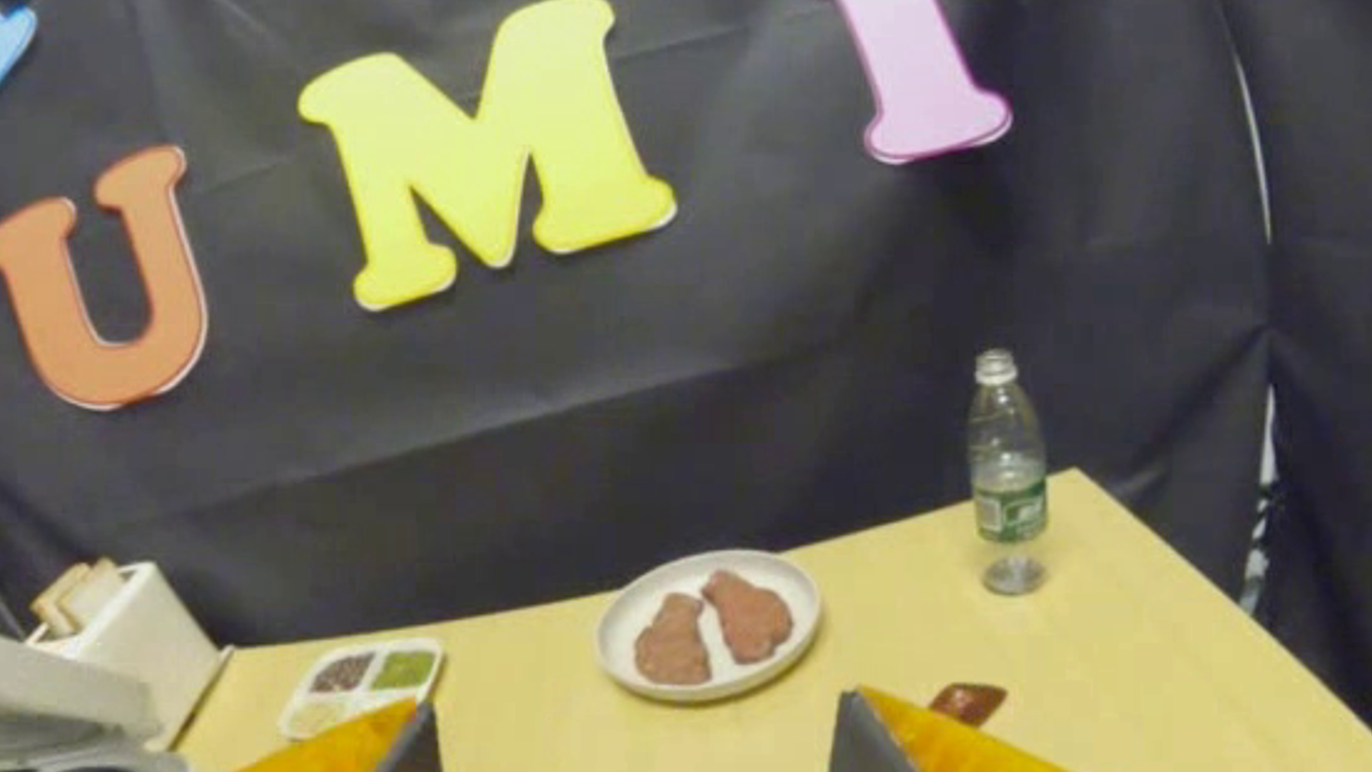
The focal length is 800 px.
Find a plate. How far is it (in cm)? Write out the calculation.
Location: (765, 566)
Opposite edges: (598, 645), (819, 608)
Size in the image = √((819 - 598)² + (645 - 608)²) = 224 px
Physical size ≈ 20.4 cm
Depth = focal length · physical size / size in the image = 800 · 20.4 / 224 = 72.9 cm
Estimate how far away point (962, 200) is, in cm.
80.3
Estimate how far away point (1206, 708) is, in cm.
40.6
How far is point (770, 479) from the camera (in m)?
0.884
